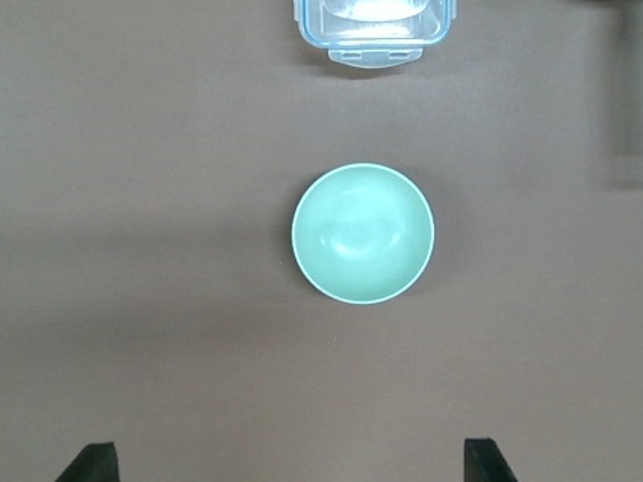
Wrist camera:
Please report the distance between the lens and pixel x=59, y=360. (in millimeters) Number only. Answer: 625
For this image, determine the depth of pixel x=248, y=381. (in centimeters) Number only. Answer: 62.8
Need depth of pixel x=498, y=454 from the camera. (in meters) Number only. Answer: 0.137
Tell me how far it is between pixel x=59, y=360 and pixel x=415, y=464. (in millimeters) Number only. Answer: 400
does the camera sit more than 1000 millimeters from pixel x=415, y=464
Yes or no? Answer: no
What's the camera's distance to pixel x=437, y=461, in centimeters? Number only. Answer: 64.0
